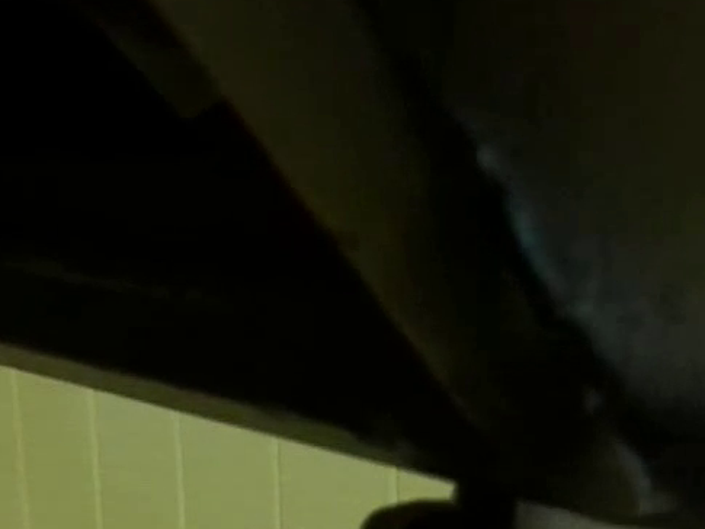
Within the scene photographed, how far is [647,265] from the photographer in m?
0.096

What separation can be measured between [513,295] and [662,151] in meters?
0.022

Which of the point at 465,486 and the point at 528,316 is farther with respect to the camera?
the point at 465,486

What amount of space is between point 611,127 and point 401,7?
2.8 cm

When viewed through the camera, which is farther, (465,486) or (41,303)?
(41,303)

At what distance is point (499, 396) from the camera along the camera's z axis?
0.099 m

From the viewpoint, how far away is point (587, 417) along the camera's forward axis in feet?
0.316

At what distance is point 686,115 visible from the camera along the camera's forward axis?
9.7 cm

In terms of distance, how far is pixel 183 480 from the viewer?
2.121 ft

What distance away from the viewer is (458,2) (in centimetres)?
7.1

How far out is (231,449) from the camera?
61.6cm

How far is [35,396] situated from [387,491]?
0.964ft

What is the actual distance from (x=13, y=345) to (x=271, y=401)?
5.6 cm

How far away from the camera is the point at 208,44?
0.075 meters

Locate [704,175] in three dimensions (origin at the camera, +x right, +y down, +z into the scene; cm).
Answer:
(3.5, -0.9, 10.2)

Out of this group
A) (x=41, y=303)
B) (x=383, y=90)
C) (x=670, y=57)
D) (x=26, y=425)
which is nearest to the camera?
(x=383, y=90)

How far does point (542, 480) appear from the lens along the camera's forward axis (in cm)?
10.9

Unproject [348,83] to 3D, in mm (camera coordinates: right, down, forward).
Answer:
(0, -12, 72)

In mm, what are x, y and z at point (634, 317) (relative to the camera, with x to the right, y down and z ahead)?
(26, 5, 95)

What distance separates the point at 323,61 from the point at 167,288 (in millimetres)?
93

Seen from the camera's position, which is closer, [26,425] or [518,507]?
[518,507]

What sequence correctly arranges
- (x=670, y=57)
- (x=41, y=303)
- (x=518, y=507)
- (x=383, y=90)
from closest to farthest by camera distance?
(x=383, y=90) → (x=670, y=57) → (x=518, y=507) → (x=41, y=303)
